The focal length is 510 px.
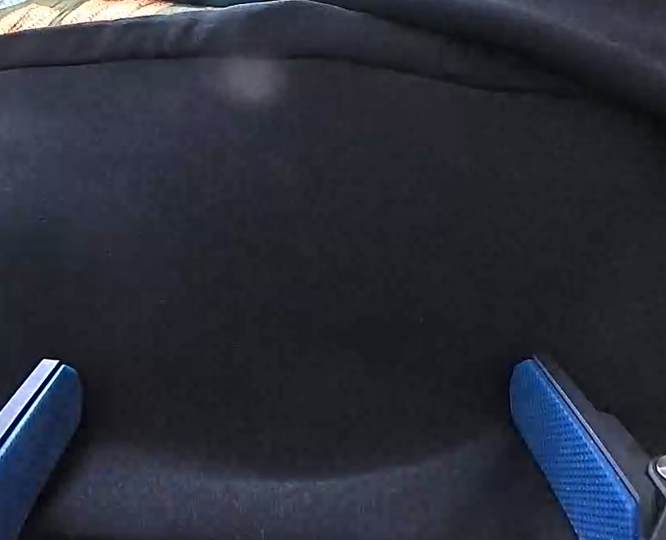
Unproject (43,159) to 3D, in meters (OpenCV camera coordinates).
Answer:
(-0.077, -0.028, 0.115)

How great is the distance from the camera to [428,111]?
11.8 centimetres

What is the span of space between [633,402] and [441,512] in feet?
0.147

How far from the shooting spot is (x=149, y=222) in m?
0.107

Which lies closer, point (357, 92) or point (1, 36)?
point (357, 92)

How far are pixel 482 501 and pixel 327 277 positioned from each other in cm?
5.3

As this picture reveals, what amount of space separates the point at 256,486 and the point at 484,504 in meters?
0.040

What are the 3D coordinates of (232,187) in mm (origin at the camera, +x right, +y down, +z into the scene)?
(-22, -18, 110)

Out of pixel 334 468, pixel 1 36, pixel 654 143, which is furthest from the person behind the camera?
pixel 1 36

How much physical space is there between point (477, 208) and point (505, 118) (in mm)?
29

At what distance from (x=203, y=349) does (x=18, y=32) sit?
0.519 ft

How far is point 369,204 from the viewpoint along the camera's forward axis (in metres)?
0.107

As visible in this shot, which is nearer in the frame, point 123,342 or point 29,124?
point 123,342

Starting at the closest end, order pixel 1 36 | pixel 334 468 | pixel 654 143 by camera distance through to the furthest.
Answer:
1. pixel 334 468
2. pixel 654 143
3. pixel 1 36

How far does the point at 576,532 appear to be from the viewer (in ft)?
0.229

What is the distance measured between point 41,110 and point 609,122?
0.161 m

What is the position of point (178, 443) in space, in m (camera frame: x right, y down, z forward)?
(-0.028, 0.033, 0.087)

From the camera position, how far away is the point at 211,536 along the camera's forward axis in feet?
0.244

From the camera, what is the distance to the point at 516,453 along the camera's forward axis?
8.7cm

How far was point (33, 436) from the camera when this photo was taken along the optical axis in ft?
0.247

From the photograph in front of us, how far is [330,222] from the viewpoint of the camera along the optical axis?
4.15 inches

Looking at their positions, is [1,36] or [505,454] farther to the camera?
[1,36]

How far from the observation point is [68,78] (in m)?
0.134
